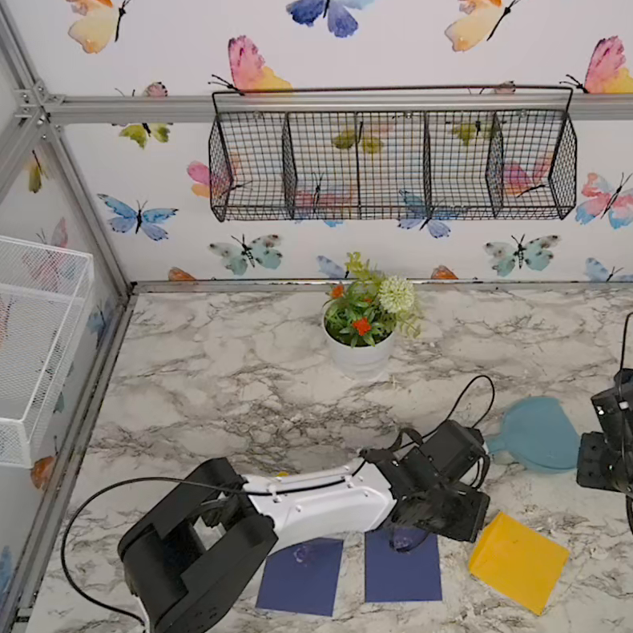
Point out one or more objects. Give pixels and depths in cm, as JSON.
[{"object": "potted flower plant", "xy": [363, 314], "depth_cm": 97.3}]
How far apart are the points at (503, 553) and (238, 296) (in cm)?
70.6
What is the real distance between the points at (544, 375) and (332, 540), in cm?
48.4
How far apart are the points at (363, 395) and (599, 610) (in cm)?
49.5
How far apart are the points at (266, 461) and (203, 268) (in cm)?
47.0
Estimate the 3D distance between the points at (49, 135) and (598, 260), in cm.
102.8
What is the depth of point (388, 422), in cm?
103.7
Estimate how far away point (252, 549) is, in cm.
45.9
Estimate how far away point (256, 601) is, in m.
0.850
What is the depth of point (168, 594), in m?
0.471
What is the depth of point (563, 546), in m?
0.897
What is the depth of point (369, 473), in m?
0.632
